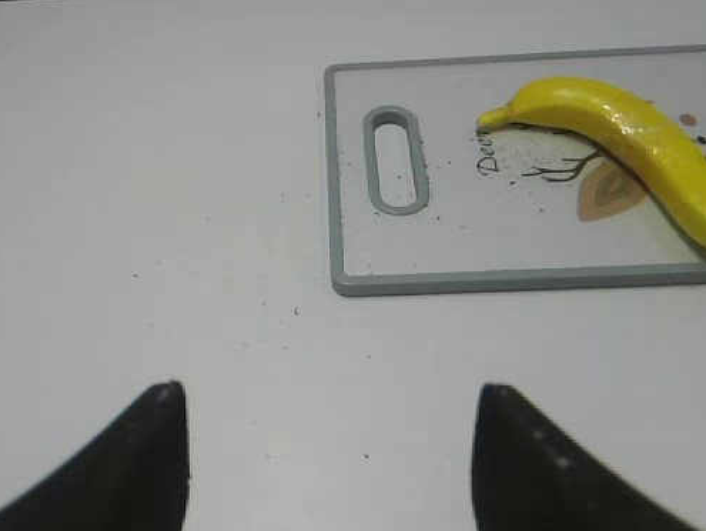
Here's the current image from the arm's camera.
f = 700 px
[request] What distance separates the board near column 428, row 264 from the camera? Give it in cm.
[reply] 43.0 centimeters
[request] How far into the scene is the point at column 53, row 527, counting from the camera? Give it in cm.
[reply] 7.9 centimeters
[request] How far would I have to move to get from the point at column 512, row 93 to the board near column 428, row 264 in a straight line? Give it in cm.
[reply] 17.9 centimeters
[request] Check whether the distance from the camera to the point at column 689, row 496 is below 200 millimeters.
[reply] No
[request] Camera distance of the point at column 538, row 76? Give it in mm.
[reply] 542 millimeters
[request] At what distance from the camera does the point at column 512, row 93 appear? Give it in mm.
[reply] 530 millimeters
